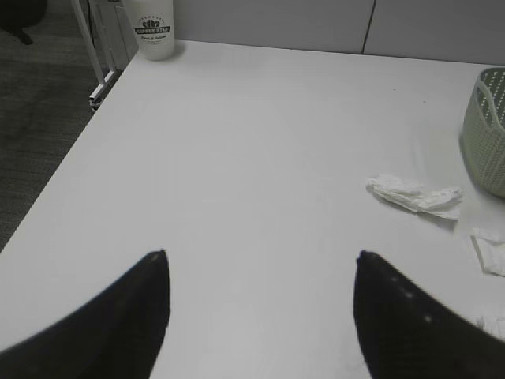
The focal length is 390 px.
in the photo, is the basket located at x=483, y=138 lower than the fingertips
no
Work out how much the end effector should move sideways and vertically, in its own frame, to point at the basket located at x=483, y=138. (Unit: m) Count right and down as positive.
0.26, 0.04
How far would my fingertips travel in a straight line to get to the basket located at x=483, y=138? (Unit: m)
0.42
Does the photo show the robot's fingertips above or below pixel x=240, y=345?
above
